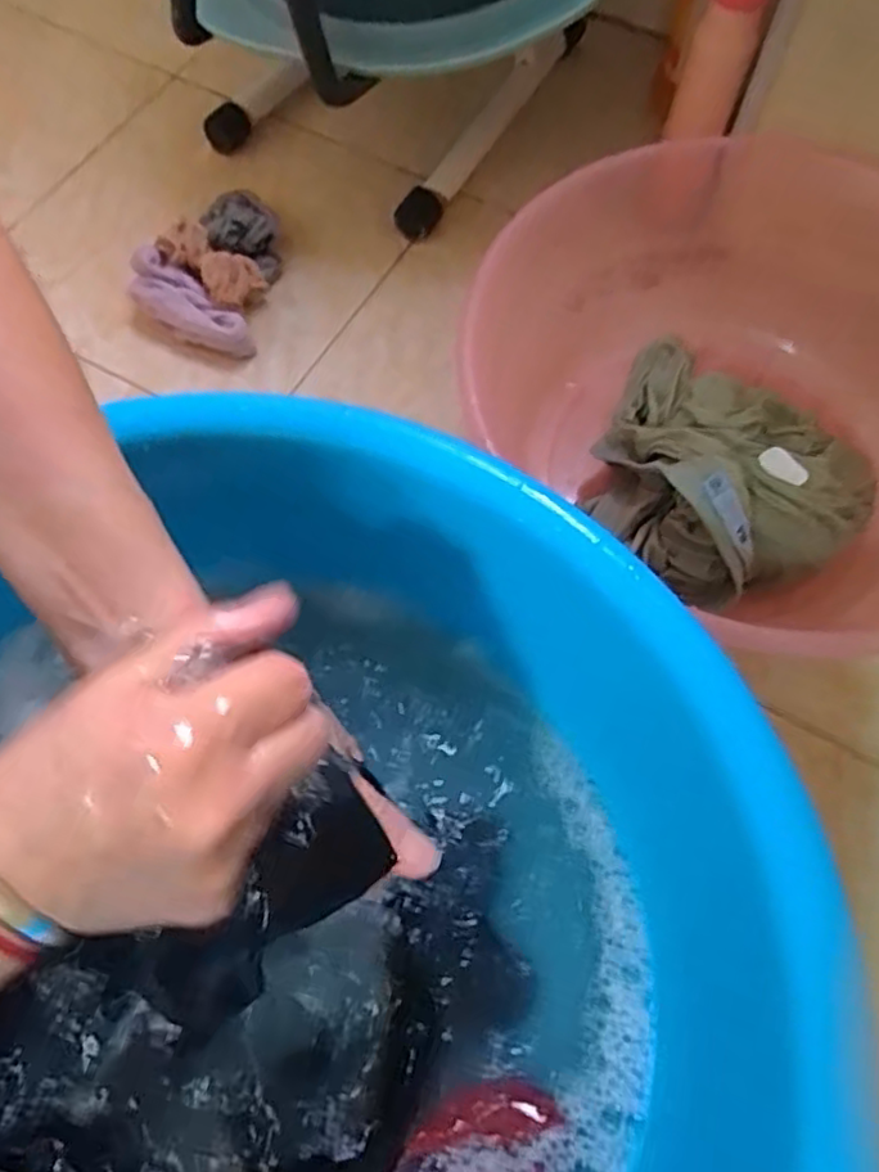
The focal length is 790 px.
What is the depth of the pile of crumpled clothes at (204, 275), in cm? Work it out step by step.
Endpoints: (231, 191), (232, 359)
True size ~ 13.0 cm
Size in the image = sqrt((232 - 231)**2 + (359 - 191)**2) = 168 px
Depth = focal length * true size / size in the image = 790 * 13.0 / 168 = 61.1 cm
